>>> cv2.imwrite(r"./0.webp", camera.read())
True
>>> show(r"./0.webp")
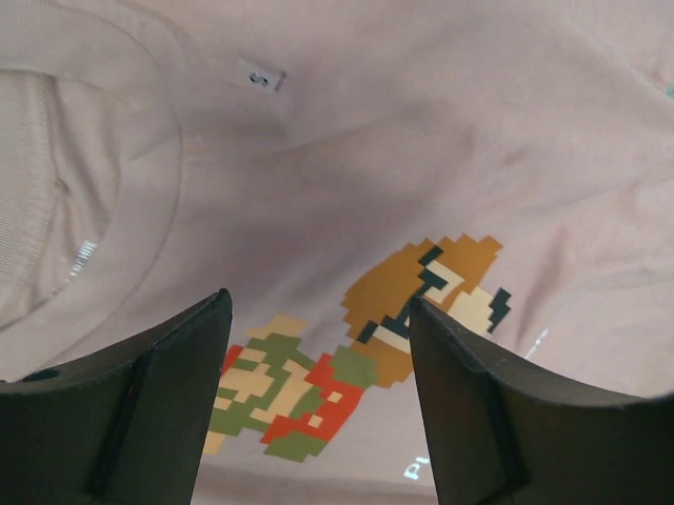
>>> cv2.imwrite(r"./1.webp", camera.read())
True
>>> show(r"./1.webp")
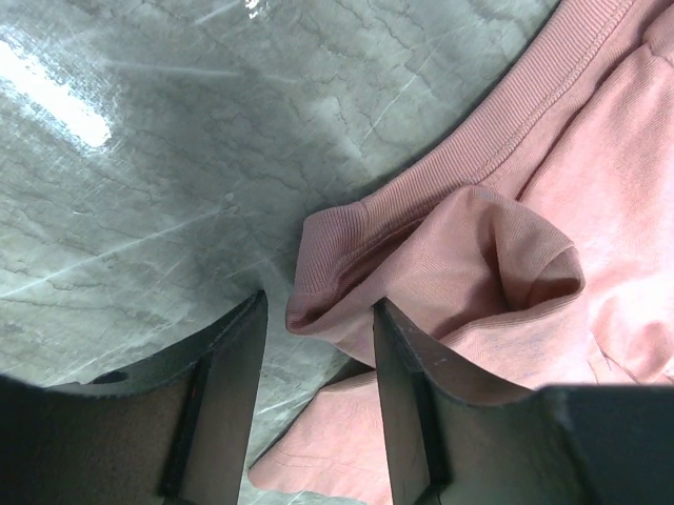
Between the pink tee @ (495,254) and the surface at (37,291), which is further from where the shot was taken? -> The pink tee @ (495,254).
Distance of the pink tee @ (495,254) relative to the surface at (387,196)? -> 48 mm.
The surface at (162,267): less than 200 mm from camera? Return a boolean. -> True
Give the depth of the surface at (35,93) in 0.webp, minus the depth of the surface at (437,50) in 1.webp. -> 25 mm.
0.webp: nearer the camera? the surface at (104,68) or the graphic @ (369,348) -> The surface at (104,68).
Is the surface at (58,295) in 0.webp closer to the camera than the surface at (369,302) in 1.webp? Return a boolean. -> False
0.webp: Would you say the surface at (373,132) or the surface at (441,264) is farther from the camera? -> The surface at (441,264).
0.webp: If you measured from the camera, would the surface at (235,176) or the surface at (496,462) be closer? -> The surface at (496,462).
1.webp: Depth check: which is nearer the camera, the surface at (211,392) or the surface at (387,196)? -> The surface at (211,392).
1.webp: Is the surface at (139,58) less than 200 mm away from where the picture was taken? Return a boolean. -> True
